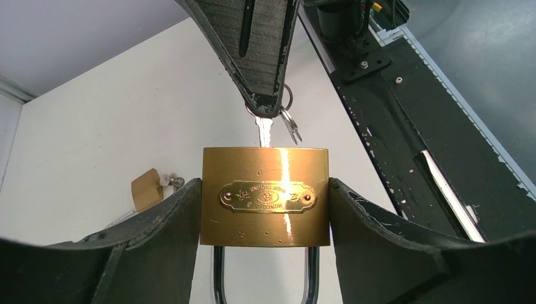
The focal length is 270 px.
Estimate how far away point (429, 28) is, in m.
0.397
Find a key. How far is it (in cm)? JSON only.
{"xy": [265, 123], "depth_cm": 15.4}
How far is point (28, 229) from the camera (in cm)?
49.2
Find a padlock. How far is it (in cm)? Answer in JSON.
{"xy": [265, 210], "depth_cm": 13.5}
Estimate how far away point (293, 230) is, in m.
0.134
